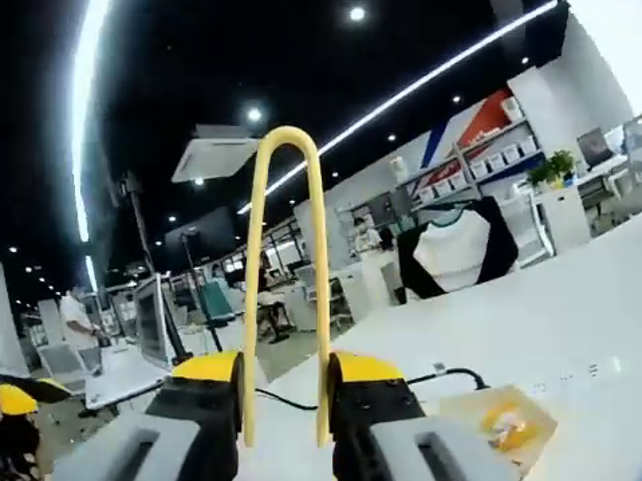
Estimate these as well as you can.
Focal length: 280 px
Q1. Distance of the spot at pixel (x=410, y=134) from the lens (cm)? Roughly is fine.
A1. 504 cm.

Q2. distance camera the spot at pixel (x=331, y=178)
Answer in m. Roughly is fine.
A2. 6.00 m.

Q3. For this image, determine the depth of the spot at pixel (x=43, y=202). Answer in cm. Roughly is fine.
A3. 236 cm.

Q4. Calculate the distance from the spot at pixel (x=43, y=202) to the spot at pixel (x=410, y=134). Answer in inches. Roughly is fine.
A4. 247 in.

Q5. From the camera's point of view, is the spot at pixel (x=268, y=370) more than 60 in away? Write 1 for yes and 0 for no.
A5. 1

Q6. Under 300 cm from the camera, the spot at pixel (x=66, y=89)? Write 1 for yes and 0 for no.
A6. 1

